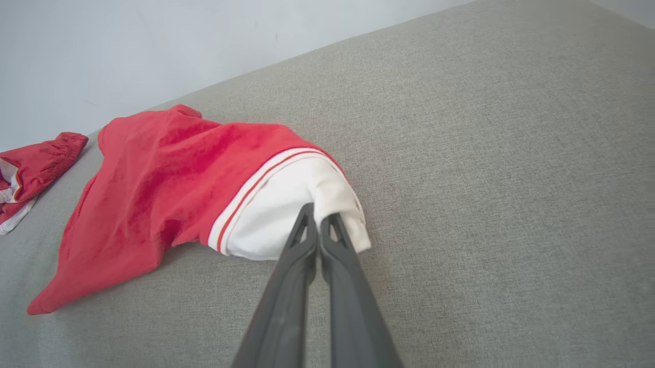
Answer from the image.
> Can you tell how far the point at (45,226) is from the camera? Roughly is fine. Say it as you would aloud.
Thirty-six centimetres
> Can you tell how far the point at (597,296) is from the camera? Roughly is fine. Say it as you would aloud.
Fourteen centimetres
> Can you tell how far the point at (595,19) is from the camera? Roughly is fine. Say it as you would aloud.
Twenty-six centimetres
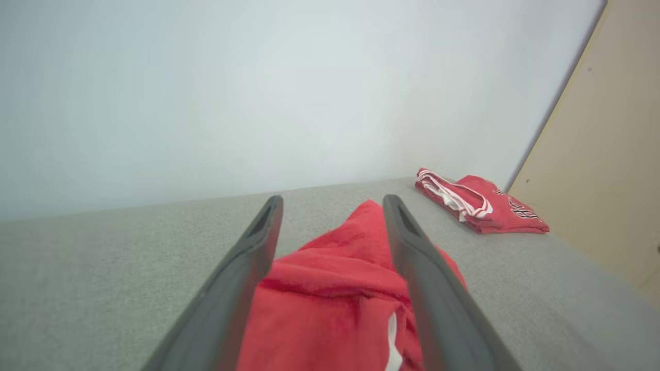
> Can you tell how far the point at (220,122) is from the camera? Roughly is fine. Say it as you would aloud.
Forty-four centimetres
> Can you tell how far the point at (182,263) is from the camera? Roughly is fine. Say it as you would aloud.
Twenty-two centimetres
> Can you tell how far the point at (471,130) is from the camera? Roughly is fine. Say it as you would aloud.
Eighty centimetres
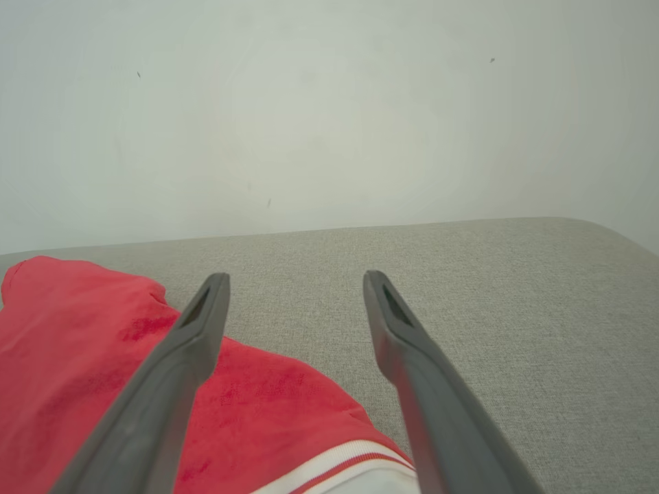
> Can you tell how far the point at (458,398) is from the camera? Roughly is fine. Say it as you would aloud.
Seven centimetres
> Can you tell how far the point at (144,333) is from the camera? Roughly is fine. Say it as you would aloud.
Twenty-two centimetres
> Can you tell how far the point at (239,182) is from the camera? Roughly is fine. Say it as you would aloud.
Sixty-four centimetres
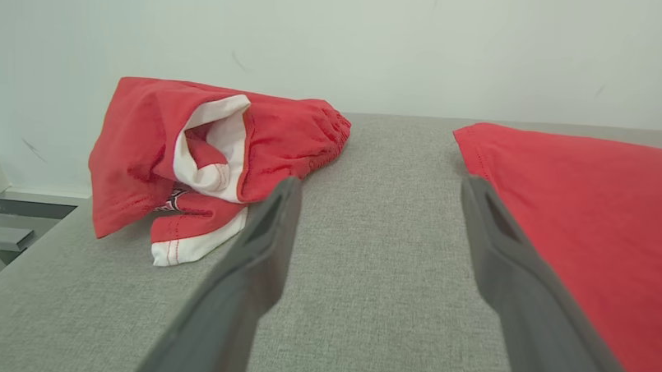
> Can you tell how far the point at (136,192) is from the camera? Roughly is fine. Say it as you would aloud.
Twenty-nine centimetres
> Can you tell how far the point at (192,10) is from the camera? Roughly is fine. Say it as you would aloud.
Sixty-five centimetres
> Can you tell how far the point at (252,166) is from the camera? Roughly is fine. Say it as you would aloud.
Thirty-two centimetres
